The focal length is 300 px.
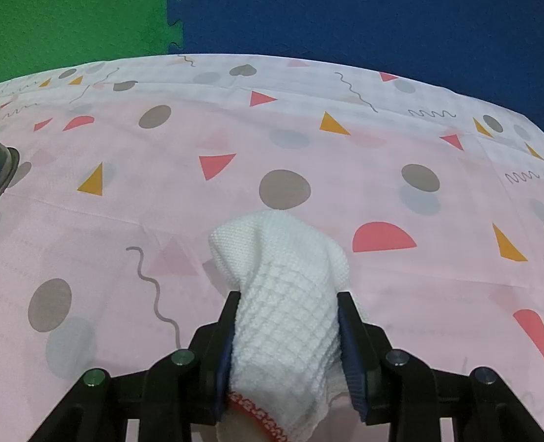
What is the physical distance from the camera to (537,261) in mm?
153

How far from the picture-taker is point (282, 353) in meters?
0.086

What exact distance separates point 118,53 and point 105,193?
33.2 cm

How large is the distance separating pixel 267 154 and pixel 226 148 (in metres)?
0.031

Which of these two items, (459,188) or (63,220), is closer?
(63,220)

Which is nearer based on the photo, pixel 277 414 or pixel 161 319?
pixel 277 414

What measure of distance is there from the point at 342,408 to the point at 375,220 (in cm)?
11.0

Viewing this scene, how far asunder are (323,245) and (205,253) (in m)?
0.064

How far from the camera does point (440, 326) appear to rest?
0.416ft

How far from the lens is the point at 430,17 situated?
27.5cm

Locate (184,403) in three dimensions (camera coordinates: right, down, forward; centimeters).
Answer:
(-2.2, 4.5, 6.3)

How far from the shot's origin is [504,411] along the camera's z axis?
0.154 feet

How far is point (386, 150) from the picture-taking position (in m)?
0.225

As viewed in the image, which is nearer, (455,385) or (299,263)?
(455,385)

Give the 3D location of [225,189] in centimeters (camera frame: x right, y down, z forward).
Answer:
(-2.9, -2.0, 18.7)

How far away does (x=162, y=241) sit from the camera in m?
0.158

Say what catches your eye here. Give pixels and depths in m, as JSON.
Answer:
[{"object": "red hem", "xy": [272, 430], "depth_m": 0.071}, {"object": "pink patterned tablecloth", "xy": [342, 176], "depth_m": 0.200}]

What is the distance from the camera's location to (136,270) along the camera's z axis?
0.145 m
